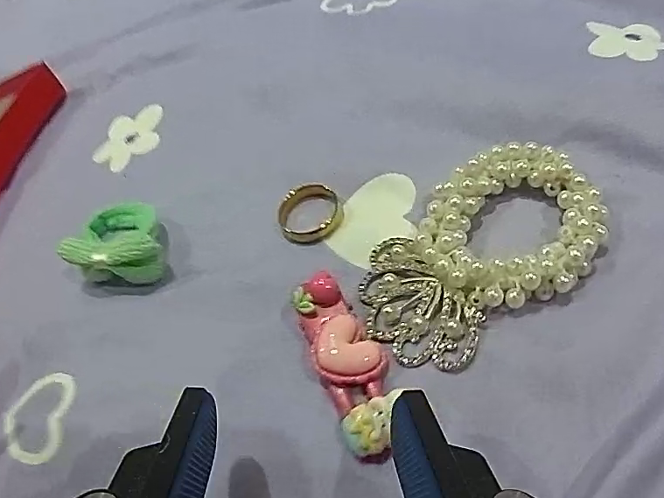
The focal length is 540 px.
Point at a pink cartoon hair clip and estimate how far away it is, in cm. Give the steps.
Position in the image: (352, 364)
Edge pixels: (318, 377), (384, 348)
Size in pixels = √((384 - 318)² + (377 - 348)²) = 72 px
Physical size ≈ 2.0 cm
Depth = focal length × physical size / size in pixels = 540 × 2.0 / 72 = 15.0 cm
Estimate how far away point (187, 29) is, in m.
0.301
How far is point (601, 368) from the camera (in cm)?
12.4
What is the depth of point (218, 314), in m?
0.183
